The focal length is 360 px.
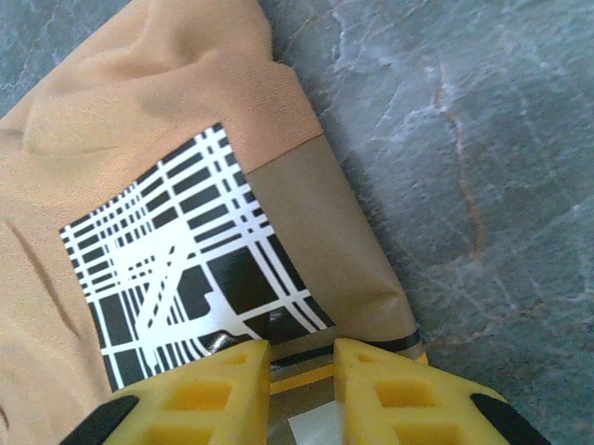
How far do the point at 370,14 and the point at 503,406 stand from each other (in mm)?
80

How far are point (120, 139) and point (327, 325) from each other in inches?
2.99

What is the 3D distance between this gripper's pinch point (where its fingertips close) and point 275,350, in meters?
0.009

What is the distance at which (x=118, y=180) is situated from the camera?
105 millimetres

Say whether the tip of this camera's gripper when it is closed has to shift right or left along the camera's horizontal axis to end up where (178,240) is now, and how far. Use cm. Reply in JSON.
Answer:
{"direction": "left", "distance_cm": 3.4}

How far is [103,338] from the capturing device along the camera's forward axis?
0.12 meters

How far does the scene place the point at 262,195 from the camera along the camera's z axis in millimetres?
89

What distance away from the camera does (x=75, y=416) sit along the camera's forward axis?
0.14 meters

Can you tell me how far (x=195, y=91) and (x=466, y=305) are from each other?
82mm

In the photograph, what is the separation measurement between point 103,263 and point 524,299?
11.7cm

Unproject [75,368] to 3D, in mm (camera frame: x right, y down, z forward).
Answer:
(-81, 54, 130)

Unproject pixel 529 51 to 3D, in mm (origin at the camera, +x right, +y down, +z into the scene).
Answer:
(43, -32, 67)

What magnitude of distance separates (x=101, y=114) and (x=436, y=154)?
0.09 metres

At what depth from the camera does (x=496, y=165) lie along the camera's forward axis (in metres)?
0.07

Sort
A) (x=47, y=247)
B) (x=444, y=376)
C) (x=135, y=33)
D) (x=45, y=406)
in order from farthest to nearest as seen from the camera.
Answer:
(x=45, y=406), (x=47, y=247), (x=135, y=33), (x=444, y=376)

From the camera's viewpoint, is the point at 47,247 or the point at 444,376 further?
the point at 47,247

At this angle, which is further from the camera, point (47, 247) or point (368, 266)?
point (47, 247)

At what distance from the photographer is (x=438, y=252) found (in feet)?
0.27

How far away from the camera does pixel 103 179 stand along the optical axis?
0.11m

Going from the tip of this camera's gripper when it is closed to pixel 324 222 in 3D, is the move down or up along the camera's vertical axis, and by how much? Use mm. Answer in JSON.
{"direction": "up", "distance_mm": 34}

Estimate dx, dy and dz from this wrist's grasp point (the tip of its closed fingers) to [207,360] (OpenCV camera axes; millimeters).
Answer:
(-21, -5, -15)

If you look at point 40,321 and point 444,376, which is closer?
point 444,376

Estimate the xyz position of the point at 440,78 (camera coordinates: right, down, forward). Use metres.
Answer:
(0.029, -0.029, 0.075)

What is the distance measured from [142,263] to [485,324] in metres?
0.09

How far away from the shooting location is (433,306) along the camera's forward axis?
85mm

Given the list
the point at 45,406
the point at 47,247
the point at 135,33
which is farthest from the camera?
the point at 45,406

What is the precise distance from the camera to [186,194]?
0.10 meters
